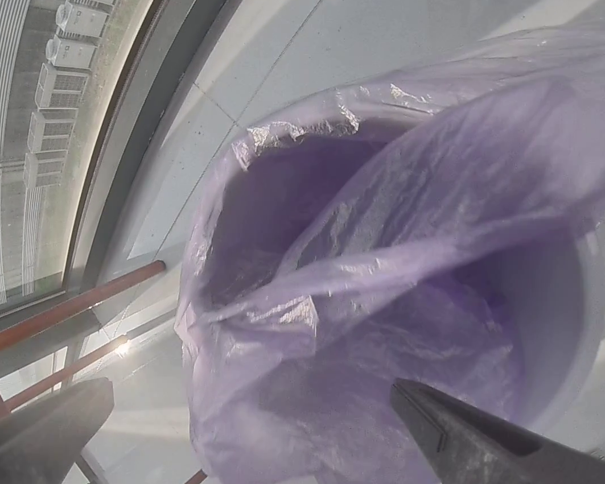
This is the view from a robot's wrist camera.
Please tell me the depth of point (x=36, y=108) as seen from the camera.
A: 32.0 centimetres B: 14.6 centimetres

A

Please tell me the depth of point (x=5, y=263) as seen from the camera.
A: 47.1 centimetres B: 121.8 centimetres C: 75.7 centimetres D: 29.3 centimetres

A

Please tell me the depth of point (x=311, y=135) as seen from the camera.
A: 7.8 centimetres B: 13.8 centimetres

B

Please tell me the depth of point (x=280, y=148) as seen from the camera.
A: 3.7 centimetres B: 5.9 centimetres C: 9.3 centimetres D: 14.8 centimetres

D

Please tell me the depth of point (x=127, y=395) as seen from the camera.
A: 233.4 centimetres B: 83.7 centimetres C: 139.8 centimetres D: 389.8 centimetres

B

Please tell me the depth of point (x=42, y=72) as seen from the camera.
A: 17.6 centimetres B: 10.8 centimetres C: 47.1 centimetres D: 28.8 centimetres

D

